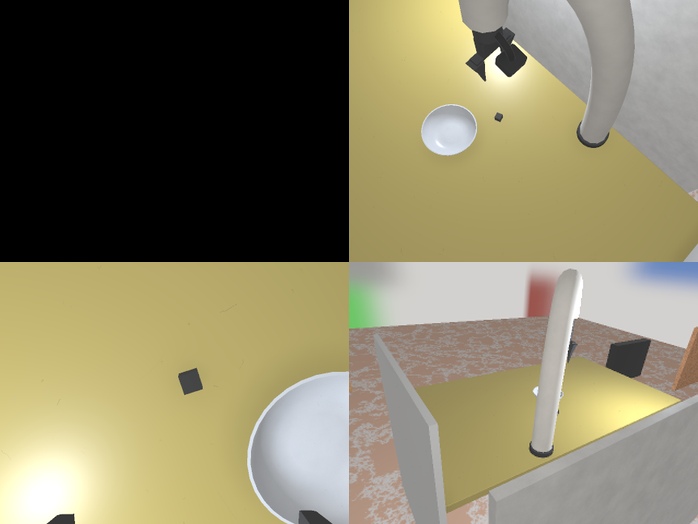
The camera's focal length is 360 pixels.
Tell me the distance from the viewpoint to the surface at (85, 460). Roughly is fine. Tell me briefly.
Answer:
Somewhere near 0.37 m.
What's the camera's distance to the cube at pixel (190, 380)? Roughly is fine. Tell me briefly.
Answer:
About 0.33 m from the camera.
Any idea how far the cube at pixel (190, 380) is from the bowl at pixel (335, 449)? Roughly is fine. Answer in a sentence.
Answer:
They're about 0.16 m apart.
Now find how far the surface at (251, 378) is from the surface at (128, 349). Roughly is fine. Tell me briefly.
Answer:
Looks like 0.12 m.
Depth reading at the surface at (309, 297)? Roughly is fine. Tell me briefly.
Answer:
Looks like 0.33 m.
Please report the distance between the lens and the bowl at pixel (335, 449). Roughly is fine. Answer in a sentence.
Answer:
The depth is 0.35 m.
